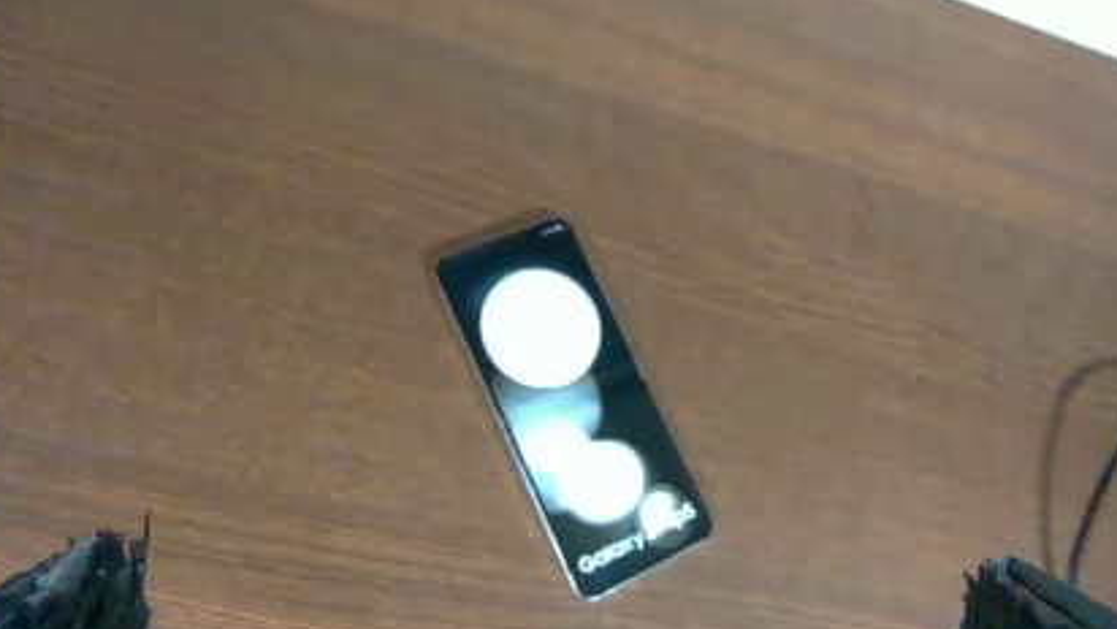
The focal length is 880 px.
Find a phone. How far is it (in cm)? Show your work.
Position in the image: (603, 464)
Opposite edges: (492, 239), (649, 567)
Size in the image = √((649 - 492)² + (567 - 239)²) = 364 px
Real size ≈ 16.5 cm
Distance from the camera = focal length · real size / size in the image = 880 · 16.5 / 364 = 39.9 cm
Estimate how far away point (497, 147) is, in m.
0.440
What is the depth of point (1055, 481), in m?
0.460
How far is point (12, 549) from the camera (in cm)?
33.3
